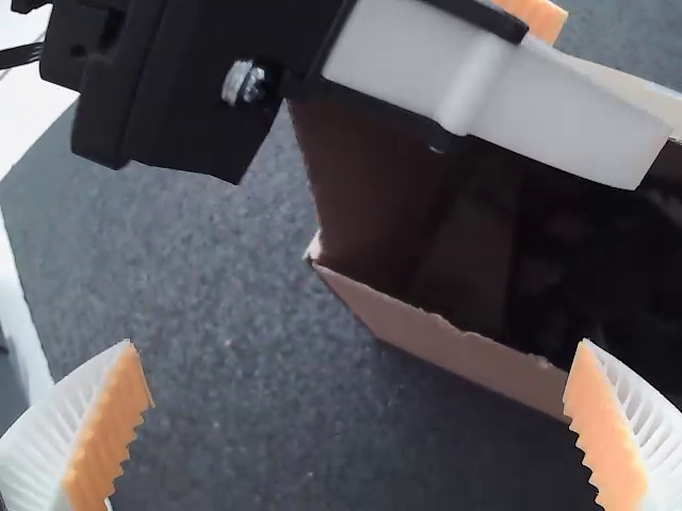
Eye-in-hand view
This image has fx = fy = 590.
What depth would a depth sensor at the camera report for the spot at <331, 421>? Use cm. Format: JSON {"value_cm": 28.0}
What depth would a depth sensor at the camera report for the spot at <176, 344>? Use cm. Format: JSON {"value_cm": 32.7}
What depth would a depth sensor at the camera report for the spot at <620, 36>? Use cm. Format: JSON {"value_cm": 32.1}
What depth would a depth sensor at the camera report for the spot at <116, 263>? Use cm. Format: JSON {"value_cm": 37.1}
What depth would a depth sensor at the camera report for the spot at <458, 458>? Use cm. Format: JSON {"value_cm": 25.3}
What depth would a depth sensor at the camera report for the spot at <136, 302>? Use cm. Format: JSON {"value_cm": 35.0}
